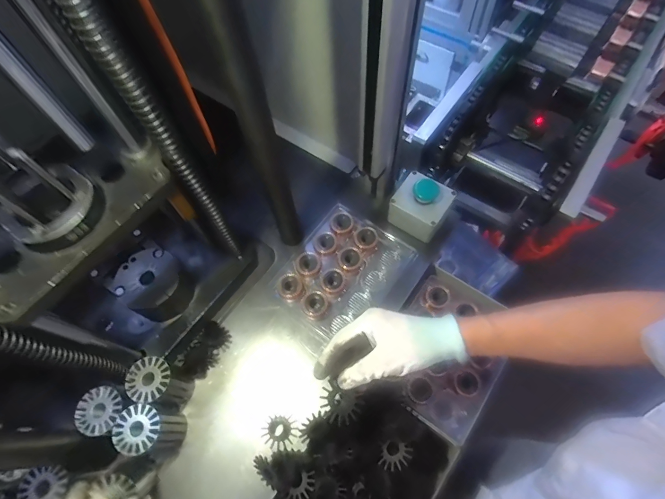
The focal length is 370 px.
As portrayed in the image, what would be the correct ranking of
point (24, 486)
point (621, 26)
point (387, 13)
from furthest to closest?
point (621, 26) > point (24, 486) > point (387, 13)

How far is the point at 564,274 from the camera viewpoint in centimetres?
149.5

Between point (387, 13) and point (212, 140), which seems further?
point (212, 140)

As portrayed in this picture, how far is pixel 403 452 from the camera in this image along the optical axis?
471 mm

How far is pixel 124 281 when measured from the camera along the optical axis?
1.627 feet

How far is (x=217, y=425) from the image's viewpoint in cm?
49.3

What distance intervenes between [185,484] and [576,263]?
1513 millimetres

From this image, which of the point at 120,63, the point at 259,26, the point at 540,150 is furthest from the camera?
the point at 540,150

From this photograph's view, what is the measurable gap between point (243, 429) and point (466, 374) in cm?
31.7

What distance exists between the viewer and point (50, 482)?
408 millimetres

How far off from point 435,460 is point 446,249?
0.512m

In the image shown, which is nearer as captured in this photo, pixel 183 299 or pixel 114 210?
pixel 114 210

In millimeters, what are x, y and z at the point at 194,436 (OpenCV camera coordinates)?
(-182, 246, 490)

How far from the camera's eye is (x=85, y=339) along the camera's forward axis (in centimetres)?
40.1

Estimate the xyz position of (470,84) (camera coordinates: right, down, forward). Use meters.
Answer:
(0.252, -0.299, 0.677)

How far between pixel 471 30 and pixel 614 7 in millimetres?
285

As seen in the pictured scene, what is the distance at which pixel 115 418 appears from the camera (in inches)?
17.09

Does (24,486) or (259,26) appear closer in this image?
(24,486)

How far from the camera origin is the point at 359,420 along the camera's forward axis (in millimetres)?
498

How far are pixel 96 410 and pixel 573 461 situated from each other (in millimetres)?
506

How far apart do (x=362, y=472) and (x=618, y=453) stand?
0.291 meters

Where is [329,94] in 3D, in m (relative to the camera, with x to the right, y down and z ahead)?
(-0.004, -0.238, 0.572)

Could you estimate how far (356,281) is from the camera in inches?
22.69
